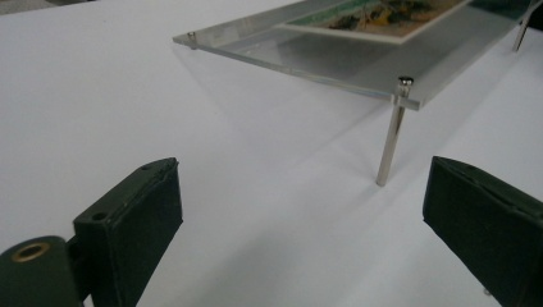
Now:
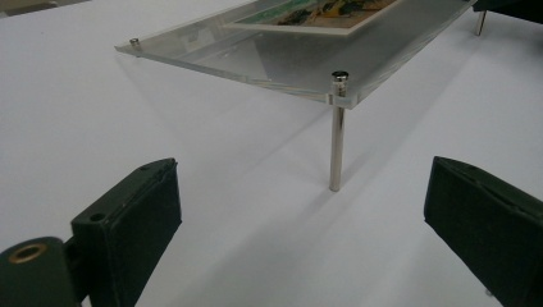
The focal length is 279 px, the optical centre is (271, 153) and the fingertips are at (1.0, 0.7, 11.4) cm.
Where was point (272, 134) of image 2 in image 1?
[322, 130]
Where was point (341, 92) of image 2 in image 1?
[404, 95]
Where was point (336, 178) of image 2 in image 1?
[384, 173]
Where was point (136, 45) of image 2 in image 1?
[193, 38]
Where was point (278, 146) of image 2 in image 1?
[328, 141]
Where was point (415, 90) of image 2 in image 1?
[455, 99]
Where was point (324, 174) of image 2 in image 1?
[371, 169]
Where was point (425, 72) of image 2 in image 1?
[464, 83]
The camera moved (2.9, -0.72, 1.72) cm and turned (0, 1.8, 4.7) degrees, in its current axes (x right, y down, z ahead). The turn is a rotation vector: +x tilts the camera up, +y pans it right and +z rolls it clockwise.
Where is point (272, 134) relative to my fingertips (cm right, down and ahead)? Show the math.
In image 1: (322, 130)
Lens distortion: small
Corrected for the turn = (322, 130) rotated by (0, -1.8, -4.7) degrees = (311, 126)
Parallax in x = 311 - 272 = 39 px
Pixels from centre = 311 - 271 = 40 px
Depth = (focal length * move right - pixels from centre * move ahead) / parallax = (279 * 2.9 - 40 * 1.72) / 39 = (809.1 - 68.8) / 39 = 740.3 / 39 = 19.0 cm
Right of the camera = (x - centre x) * depth / focal length = (272 - 271) * 19.0 / 279 = 0.1 cm
Down from the camera = (y - centre y) * depth / focal length = (134 - 153) * 19.0 / 279 = -1.3 cm
Offset = (right, down, depth) - fingertips = (0.1, -1.3, 19.0) - (1.0, 0.7, 11.4) = (-0.9, -2.0, 7.6) cm
Is that point where the fingertips would close? no
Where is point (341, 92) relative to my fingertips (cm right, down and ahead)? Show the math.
In image 1: (404, 95)
Lens distortion: small
Corrected for the turn = (404, 95) rotated by (0, -1.8, -4.7) degrees = (388, 86)
Parallax in x = 388 - 341 = 47 px
Pixels from centre = 388 - 271 = 117 px
Depth = (focal length * move right - pixels from centre * move ahead) / parallax = (279 * 2.9 - 117 * 1.72) / 47 = (809.1 - 201.24) / 47 = 607.86 / 47 = 12.9 cm
Right of the camera = (x - centre x) * depth / focal length = (341 - 271) * 12.9 / 279 = 3.2 cm
Down from the camera = (y - centre y) * depth / focal length = (92 - 153) * 12.9 / 279 = -2.8 cm
Offset = (right, down, depth) - fingertips = (3.2, -2.8, 12.9) - (1.0, 0.7, 11.4) = (2.2, -3.5, 1.5) cm
Is that point where the fingertips would close? no
